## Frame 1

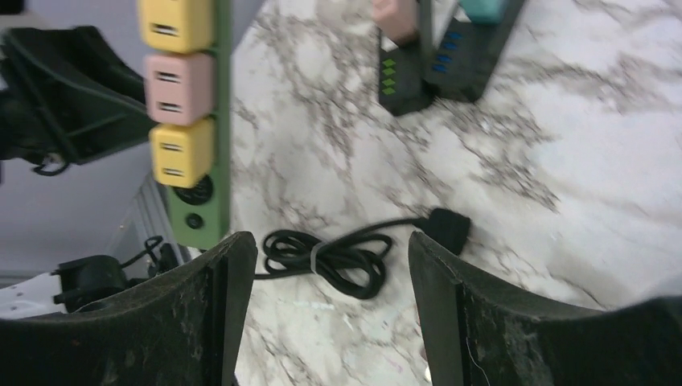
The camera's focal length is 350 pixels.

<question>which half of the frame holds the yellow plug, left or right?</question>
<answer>left</answer>
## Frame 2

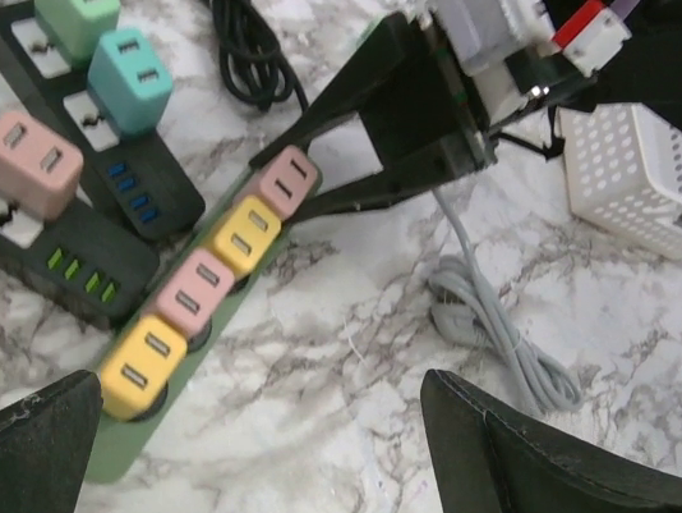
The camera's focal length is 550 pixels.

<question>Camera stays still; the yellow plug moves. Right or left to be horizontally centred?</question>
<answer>right</answer>
